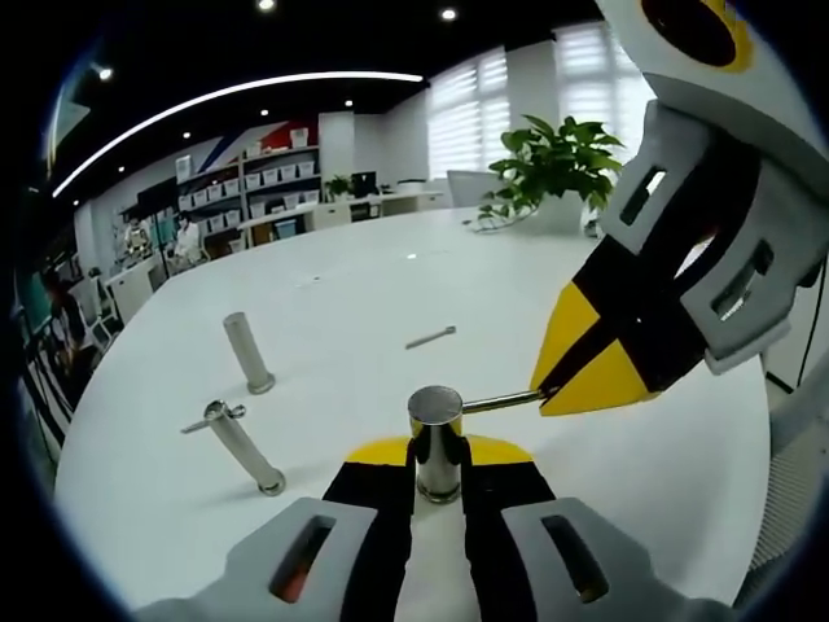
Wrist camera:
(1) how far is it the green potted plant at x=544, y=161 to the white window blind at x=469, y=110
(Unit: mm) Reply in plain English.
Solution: Roughly 3289 mm in a straight line.
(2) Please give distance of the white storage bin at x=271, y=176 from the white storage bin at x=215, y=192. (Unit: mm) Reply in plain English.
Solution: 1117 mm
